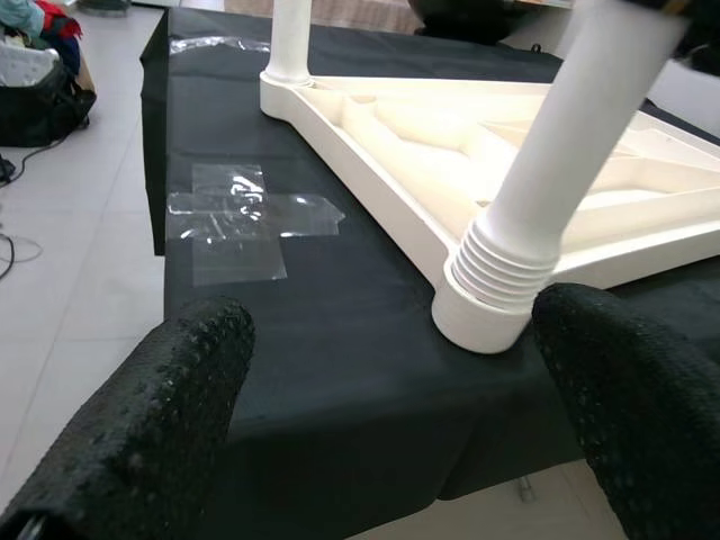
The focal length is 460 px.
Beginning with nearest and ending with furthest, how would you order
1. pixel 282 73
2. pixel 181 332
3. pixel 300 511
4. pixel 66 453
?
1. pixel 66 453
2. pixel 181 332
3. pixel 300 511
4. pixel 282 73

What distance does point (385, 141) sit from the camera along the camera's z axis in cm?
38.8

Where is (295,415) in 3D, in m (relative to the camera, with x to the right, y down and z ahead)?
(-0.030, 0.066, 0.205)

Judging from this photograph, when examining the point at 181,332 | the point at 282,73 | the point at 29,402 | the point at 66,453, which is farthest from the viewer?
the point at 29,402

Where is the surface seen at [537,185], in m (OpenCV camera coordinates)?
(0.082, -0.040, 0.214)

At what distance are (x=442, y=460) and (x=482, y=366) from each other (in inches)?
2.19

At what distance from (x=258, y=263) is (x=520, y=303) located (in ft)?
0.52

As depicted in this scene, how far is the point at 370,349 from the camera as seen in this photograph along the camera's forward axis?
0.24 metres

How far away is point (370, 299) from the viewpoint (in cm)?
27.7

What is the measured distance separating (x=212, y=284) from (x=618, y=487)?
234 millimetres

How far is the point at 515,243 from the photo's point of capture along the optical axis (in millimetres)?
230

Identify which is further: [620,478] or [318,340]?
[318,340]

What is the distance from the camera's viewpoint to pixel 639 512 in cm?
6.8

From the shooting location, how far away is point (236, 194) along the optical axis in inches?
13.76

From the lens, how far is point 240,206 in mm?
337

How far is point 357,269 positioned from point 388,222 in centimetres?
5.7

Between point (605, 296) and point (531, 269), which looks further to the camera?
point (531, 269)

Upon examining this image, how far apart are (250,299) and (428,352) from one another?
10.4cm

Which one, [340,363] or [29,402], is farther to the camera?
[29,402]

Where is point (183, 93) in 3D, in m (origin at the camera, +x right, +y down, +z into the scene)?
(-0.197, -0.194, 0.499)

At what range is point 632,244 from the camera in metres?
0.30

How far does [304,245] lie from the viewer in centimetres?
31.0

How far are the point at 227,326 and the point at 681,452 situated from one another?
7.5 centimetres
